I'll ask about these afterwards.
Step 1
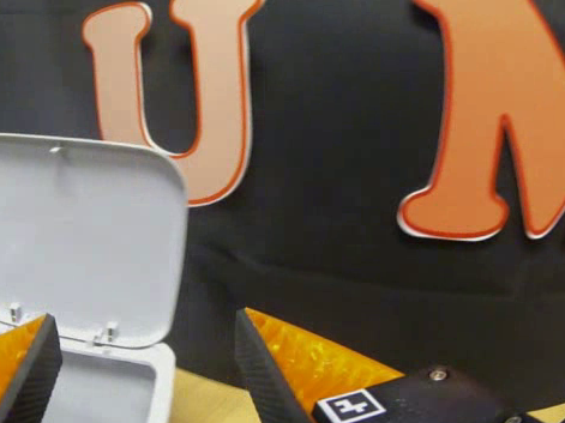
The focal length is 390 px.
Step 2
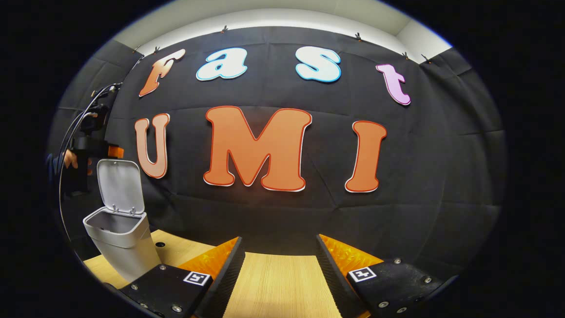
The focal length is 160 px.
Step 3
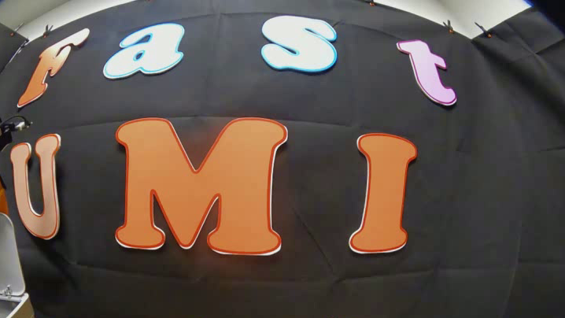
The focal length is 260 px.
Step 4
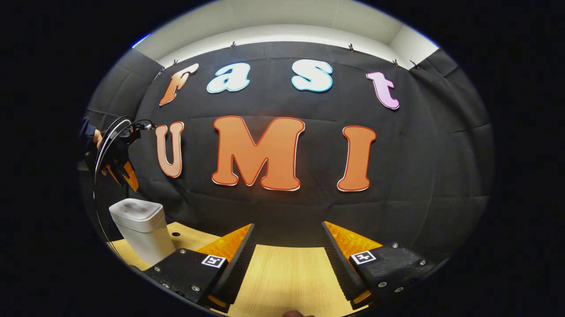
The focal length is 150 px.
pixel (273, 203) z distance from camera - 53.3 centimeters.
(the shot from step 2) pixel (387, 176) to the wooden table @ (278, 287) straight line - 62.3 centimeters.
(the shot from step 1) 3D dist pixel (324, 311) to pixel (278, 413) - 38.9 centimeters.
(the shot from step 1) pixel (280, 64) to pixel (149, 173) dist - 22.8 centimeters.
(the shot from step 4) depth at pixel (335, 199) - 51.4 centimeters.
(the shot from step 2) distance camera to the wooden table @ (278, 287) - 37.0 centimeters.
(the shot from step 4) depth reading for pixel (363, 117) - 48.4 centimeters.
